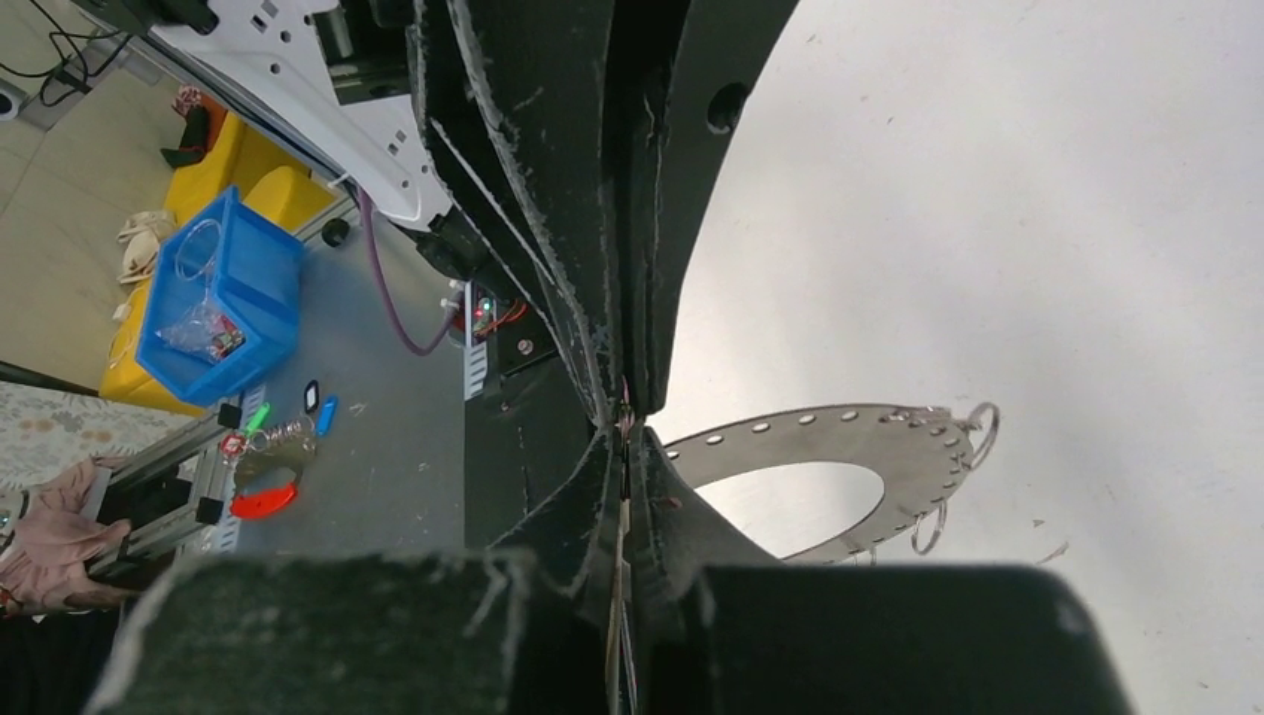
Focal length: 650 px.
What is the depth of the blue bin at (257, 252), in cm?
81.7
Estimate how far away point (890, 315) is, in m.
0.42
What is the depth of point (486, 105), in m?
0.09
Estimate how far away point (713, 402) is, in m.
0.46
